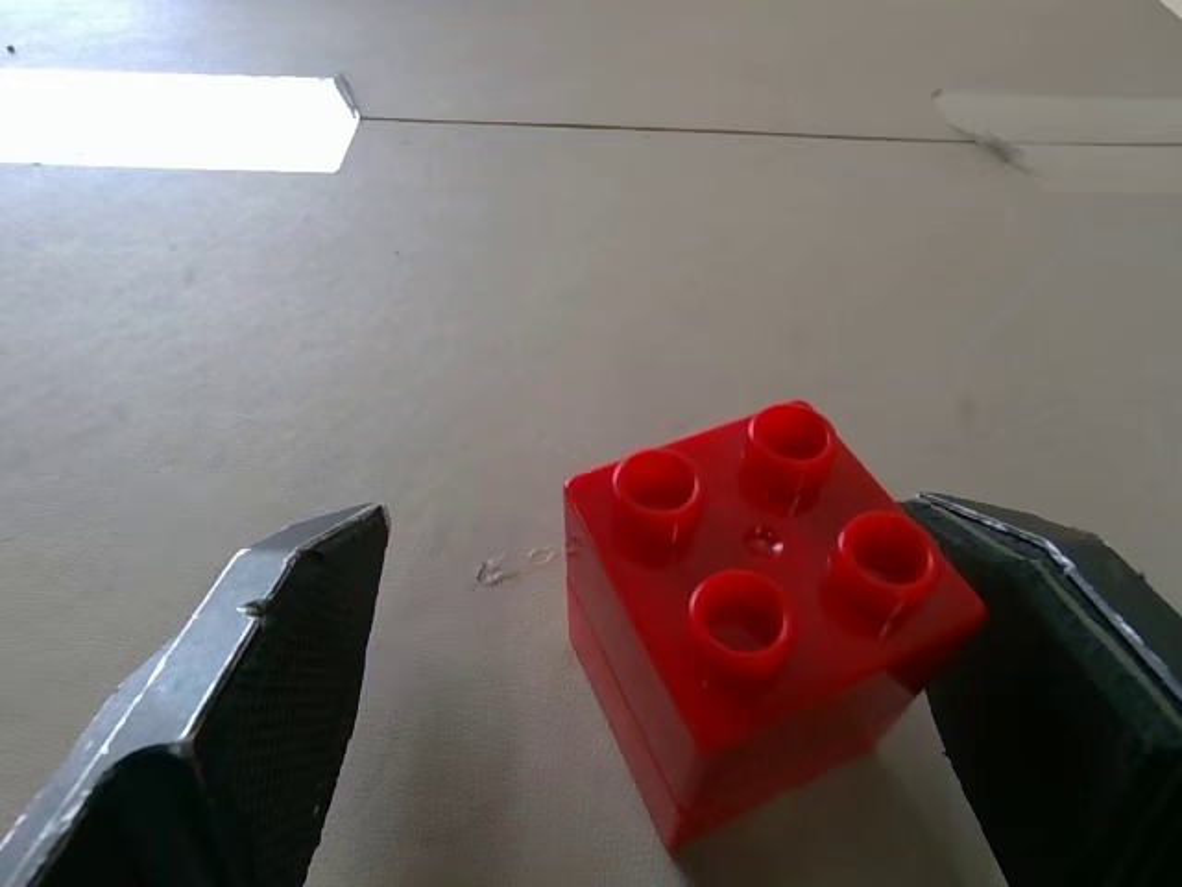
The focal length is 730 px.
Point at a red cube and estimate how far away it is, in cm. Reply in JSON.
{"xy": [765, 610], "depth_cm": 7.3}
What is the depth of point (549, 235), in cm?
16.1
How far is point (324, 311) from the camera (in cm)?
14.8
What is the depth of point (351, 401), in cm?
13.4
